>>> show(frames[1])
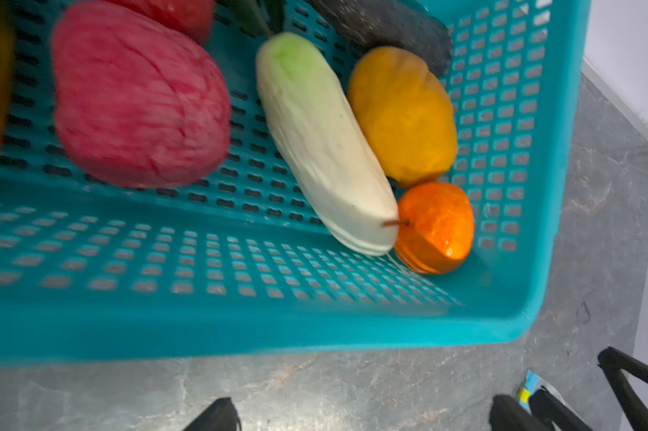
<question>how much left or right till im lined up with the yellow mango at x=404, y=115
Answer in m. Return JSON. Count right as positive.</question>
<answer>{"right_m": 0.030}</answer>
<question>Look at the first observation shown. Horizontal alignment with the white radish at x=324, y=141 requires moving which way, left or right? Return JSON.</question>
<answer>{"value": "left"}</answer>
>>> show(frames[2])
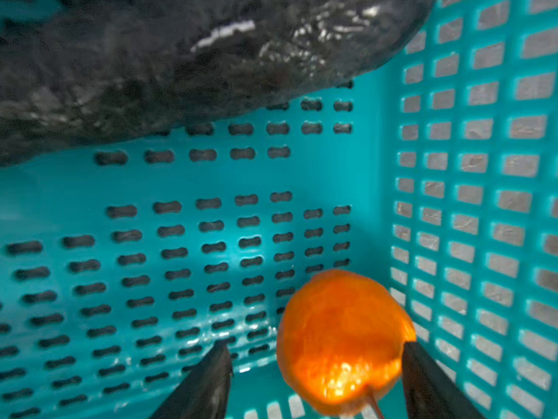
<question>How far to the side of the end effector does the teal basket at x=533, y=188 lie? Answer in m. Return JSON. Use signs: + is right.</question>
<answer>{"right_m": 0.067}</answer>
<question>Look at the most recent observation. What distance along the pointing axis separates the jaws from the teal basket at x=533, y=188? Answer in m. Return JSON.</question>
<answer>{"value_m": 0.009}</answer>
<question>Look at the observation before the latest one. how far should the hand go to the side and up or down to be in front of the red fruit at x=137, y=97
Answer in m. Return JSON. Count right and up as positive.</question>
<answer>{"right_m": -0.079, "up_m": 0.088}</answer>
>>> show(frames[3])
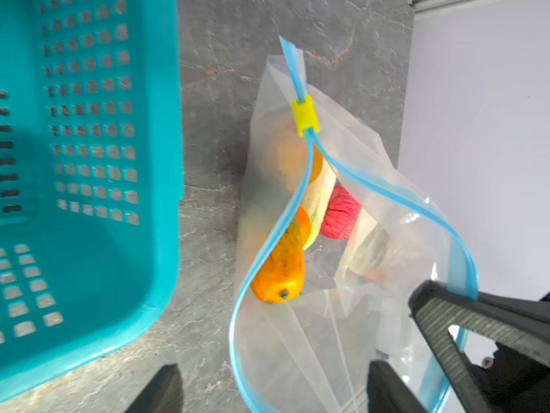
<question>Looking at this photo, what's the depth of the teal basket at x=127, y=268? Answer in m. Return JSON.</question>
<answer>{"value_m": 0.164}</answer>
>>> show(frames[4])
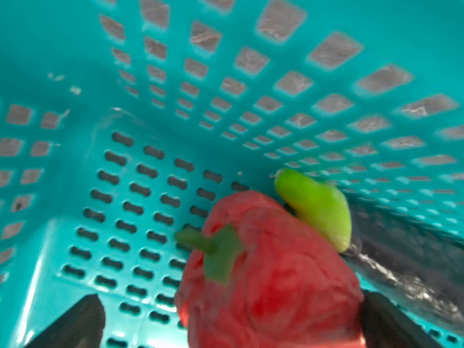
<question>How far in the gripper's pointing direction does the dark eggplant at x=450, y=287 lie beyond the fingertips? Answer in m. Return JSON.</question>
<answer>{"value_m": 0.017}</answer>
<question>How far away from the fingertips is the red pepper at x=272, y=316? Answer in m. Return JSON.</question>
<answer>{"value_m": 0.022}</answer>
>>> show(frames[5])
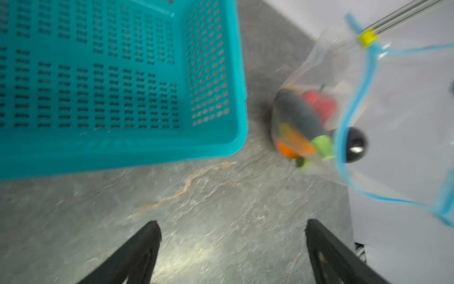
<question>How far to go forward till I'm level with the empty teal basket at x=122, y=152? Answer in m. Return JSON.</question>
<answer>{"value_m": 0.039}</answer>
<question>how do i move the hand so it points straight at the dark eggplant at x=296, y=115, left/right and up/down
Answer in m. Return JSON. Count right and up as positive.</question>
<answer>{"right_m": 0.111, "up_m": 0.005}</answer>
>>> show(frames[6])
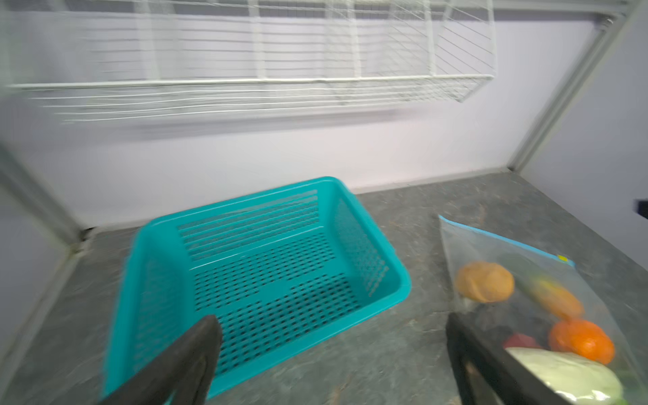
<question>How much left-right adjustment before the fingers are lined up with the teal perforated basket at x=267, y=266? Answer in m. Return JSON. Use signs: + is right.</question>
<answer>{"right_m": -0.111}</answer>
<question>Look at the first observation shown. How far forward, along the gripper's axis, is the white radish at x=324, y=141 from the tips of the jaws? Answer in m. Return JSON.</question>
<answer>{"value_m": 0.107}</answer>
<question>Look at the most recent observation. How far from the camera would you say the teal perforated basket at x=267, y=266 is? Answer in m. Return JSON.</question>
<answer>{"value_m": 0.431}</answer>
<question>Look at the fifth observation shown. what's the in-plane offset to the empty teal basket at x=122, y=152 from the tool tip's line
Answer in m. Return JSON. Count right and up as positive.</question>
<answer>{"right_m": -0.076, "up_m": 0.028}</answer>
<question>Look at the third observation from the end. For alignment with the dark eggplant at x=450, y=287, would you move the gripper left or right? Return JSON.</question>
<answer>{"value": "right"}</answer>
